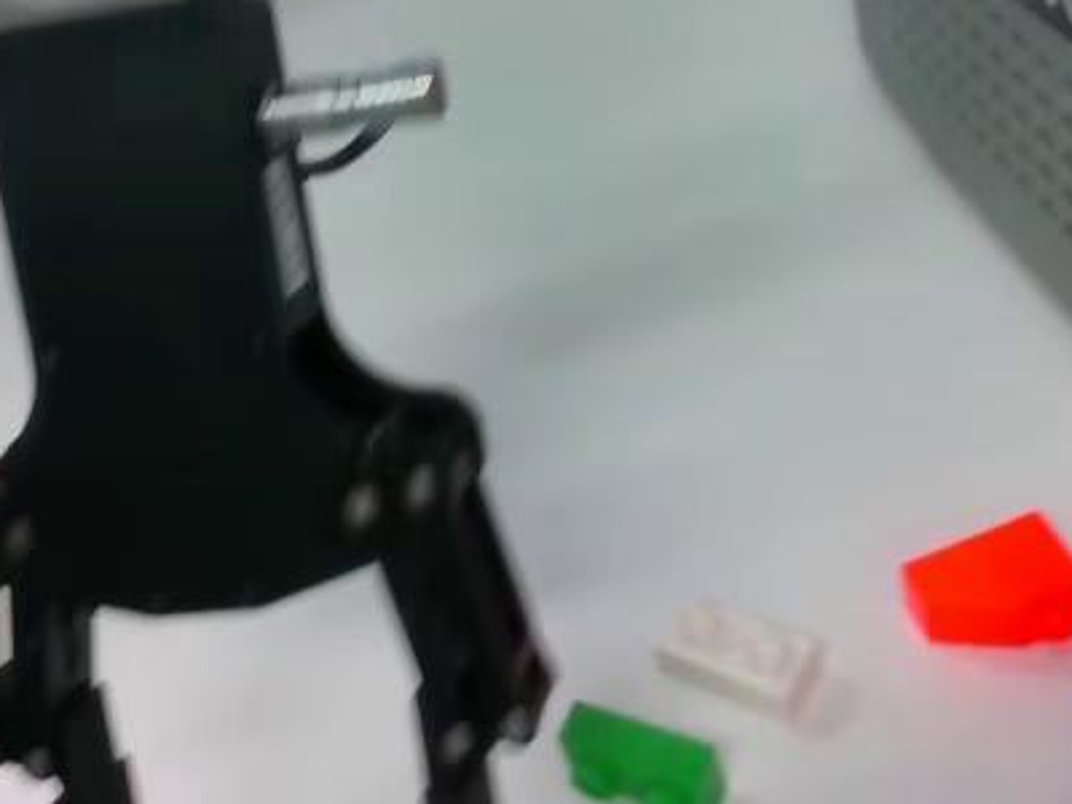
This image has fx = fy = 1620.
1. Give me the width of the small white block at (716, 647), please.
About 2 centimeters.
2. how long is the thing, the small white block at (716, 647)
It's about 3 centimeters long.
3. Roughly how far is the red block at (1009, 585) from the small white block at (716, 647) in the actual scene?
The distance is about 6 centimeters.
